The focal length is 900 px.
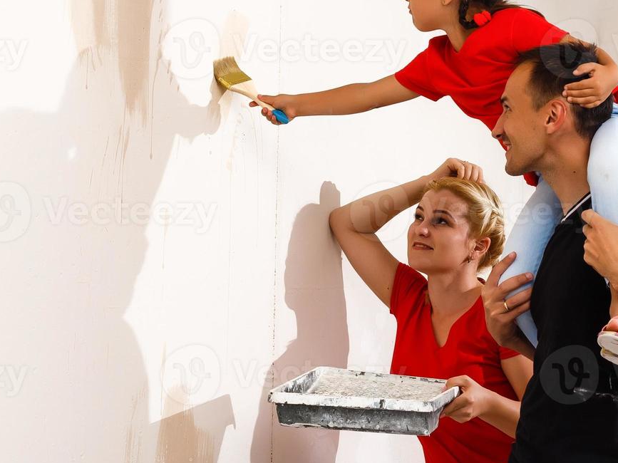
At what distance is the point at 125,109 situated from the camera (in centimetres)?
182

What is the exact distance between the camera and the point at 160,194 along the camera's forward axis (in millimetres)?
1885

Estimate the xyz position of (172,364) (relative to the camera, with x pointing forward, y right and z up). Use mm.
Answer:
(1899, -288, -282)

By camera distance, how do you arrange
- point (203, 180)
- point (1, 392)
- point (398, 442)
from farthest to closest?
point (398, 442), point (203, 180), point (1, 392)

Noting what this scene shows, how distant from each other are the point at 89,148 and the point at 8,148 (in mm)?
169

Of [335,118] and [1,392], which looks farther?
[335,118]

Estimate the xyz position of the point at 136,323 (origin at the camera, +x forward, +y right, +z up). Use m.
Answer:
(1.83, -0.35, -0.19)

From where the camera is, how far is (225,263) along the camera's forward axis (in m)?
2.02

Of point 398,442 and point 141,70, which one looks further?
point 398,442

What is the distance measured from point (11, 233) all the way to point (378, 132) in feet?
3.48

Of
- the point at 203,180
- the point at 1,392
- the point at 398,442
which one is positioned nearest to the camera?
the point at 1,392

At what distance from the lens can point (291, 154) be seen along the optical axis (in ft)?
7.13

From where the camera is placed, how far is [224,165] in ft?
6.66

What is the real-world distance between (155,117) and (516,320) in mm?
832

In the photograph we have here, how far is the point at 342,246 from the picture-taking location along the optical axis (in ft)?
7.29

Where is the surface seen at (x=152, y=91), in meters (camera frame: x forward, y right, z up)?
(1.86, -0.33, 0.29)

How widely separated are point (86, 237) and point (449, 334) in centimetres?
79

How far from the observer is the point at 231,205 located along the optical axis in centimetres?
204

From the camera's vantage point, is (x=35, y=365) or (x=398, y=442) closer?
(x=35, y=365)

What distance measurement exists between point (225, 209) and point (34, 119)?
1.66ft

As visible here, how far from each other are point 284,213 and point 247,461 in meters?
0.58

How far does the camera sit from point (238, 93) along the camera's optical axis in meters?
2.06

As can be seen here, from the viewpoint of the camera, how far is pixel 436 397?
1.60 m
